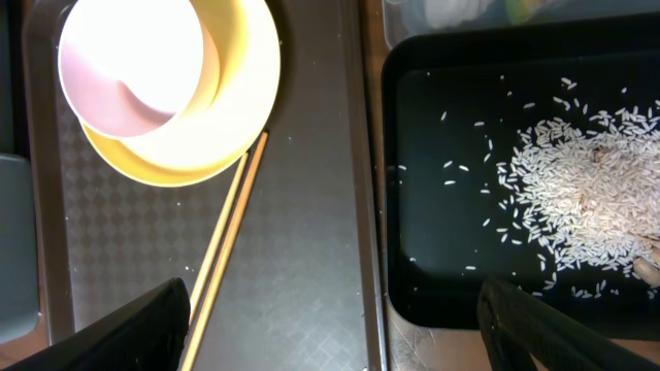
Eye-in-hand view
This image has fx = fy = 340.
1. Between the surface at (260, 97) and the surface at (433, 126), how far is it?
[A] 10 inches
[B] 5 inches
[B]
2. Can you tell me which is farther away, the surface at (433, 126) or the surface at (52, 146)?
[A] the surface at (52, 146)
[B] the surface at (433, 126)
[A]
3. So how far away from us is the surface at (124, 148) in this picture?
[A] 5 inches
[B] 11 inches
[B]
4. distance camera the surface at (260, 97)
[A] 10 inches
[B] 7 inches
[A]
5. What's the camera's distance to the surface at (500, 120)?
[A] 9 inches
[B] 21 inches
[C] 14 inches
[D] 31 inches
[A]
